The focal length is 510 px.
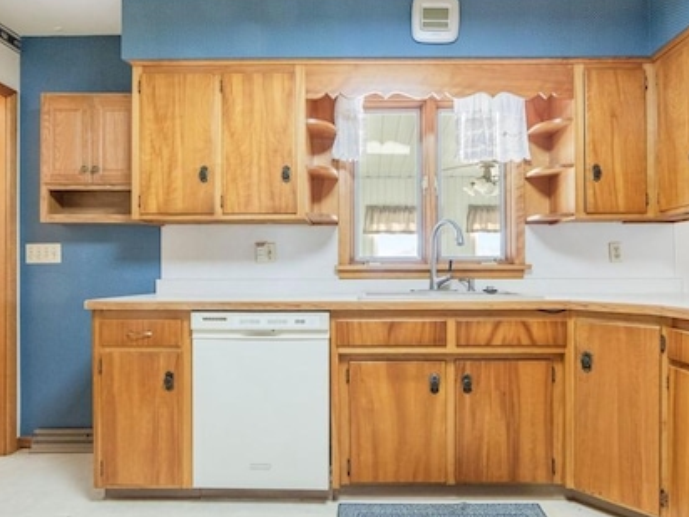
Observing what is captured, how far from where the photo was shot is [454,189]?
9.63ft

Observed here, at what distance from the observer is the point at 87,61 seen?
3138 millimetres

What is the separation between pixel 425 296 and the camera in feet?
7.95

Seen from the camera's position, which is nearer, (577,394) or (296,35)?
(577,394)

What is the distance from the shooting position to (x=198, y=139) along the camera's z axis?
103 inches

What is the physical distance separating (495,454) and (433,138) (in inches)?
66.8

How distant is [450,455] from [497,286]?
104 centimetres

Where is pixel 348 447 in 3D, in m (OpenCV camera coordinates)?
(0.02, 0.84, 2.20)

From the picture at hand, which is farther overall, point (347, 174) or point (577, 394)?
point (347, 174)

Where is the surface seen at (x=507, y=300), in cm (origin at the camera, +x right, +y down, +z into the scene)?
(71, 19, 220)

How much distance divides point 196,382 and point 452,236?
5.21 ft

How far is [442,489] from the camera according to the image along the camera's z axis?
7.34ft

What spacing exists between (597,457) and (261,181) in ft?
6.50

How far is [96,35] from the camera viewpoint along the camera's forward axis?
3.14m

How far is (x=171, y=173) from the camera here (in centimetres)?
263

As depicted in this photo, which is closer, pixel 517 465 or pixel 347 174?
pixel 517 465

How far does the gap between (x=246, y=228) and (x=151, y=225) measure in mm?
543

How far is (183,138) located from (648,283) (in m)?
2.60

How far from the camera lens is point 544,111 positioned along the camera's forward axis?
2.89 metres

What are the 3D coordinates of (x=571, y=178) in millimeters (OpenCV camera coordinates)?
(1148, -400, 2586)

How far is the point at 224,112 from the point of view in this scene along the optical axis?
2.62m
